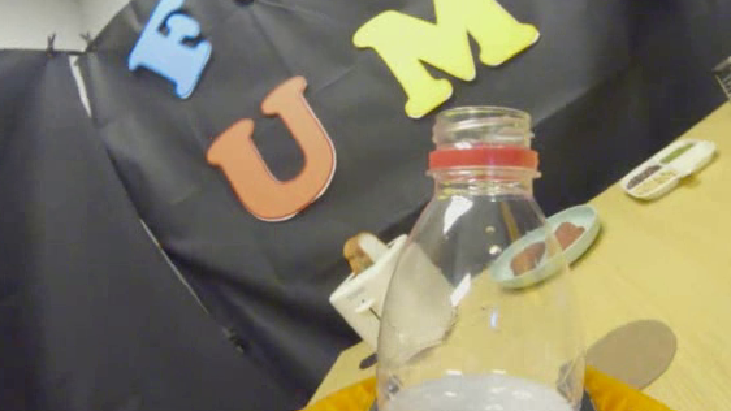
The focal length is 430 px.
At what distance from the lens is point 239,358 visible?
0.95 metres

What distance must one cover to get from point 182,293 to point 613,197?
98.7 cm

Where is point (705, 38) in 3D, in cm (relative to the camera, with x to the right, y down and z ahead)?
(74.1, -45.7, 67.0)

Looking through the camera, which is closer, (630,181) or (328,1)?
(630,181)

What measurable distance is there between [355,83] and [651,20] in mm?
694

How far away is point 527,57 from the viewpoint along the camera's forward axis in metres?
0.80

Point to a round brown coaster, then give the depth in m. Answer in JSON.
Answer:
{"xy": [632, 353], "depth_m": 0.261}

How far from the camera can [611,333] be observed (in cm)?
30.4

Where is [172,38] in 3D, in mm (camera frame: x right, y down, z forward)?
(-601, -542, 1076)

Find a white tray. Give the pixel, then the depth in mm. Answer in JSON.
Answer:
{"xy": [669, 169], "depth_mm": 542}

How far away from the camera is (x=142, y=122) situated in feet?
3.60

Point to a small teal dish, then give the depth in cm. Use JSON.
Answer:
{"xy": [546, 246], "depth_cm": 9.5}

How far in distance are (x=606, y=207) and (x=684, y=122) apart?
1.131 ft

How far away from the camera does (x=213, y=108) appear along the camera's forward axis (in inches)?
40.44

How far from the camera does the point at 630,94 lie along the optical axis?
740mm

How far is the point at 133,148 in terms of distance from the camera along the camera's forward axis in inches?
42.26

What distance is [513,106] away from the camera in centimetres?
81.1

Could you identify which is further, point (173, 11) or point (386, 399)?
point (173, 11)

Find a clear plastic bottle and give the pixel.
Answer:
[479,334]

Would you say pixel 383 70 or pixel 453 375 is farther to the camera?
pixel 383 70
